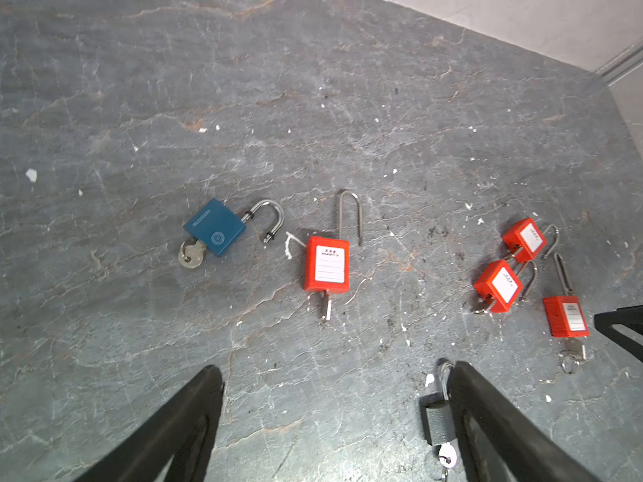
From the camera, how far is the spot at (605,217)?
Options: 17 in | 9 in
-> 17 in
Distance of the blue padlock near (215,227) from the lens?
Options: 7 in | 9 in | 5 in | 13 in
-> 9 in
Which one is more distant from the lens: the spot at (24,198) or the spot at (366,188)?
Options: the spot at (366,188) | the spot at (24,198)
-> the spot at (366,188)
Which is closer to where the photo was taken from, the spot at (580,94) or the spot at (545,398)?
Options: the spot at (545,398) | the spot at (580,94)
-> the spot at (545,398)
How far into the scene is the spot at (461,323), counting from the camera?
Options: 12 in | 8 in
-> 12 in
How far off is the spot at (270,279) from whoever took this picture?
Options: 10 in | 16 in
-> 10 in
